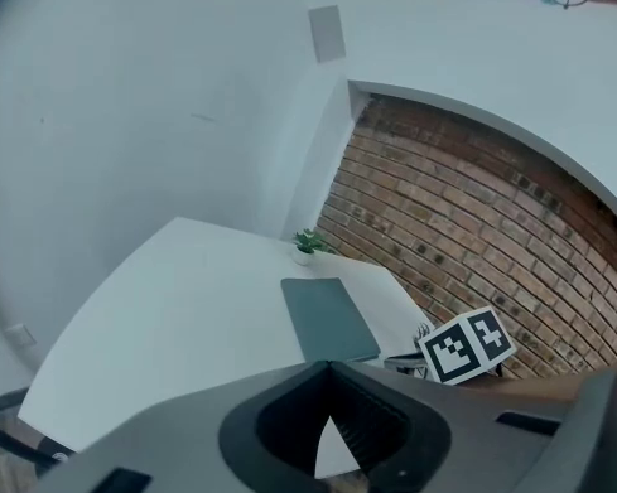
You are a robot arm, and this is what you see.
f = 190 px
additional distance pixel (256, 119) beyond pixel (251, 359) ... 16 inches.
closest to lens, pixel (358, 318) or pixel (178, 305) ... Pixel (178, 305).
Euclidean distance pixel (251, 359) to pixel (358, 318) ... 10 inches.
